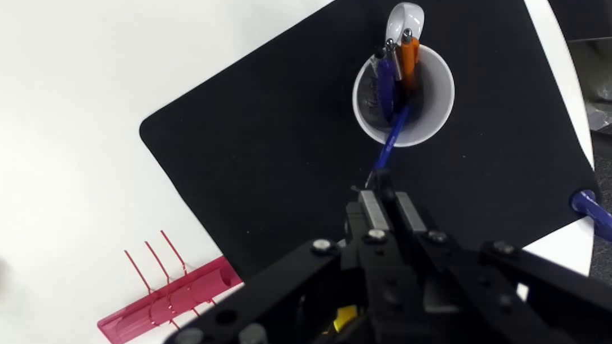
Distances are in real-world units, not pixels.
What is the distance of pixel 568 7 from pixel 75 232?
776 millimetres

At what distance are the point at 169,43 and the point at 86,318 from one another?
1.190 ft

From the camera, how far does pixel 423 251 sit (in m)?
0.12

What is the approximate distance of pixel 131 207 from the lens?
0.46 meters

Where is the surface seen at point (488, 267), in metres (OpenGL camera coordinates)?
(0.048, -0.025, -0.102)

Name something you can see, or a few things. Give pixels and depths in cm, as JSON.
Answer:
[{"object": "pink tube", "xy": [178, 301], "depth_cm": 47.1}]

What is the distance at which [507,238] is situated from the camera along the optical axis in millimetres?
483

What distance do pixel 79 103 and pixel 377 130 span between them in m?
0.32

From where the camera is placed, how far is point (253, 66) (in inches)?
16.41

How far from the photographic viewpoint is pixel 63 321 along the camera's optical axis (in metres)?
0.50

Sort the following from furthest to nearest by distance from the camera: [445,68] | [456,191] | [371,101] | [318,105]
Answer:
[456,191], [318,105], [371,101], [445,68]

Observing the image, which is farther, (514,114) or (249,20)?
(514,114)

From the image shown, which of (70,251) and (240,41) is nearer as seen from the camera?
(240,41)

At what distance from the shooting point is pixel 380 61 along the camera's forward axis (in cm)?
30.6

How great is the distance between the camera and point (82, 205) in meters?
0.46

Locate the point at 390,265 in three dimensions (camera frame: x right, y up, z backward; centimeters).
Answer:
(2.3, -2.5, -10.5)

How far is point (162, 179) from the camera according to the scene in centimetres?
44.8

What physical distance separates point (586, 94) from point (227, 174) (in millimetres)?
835
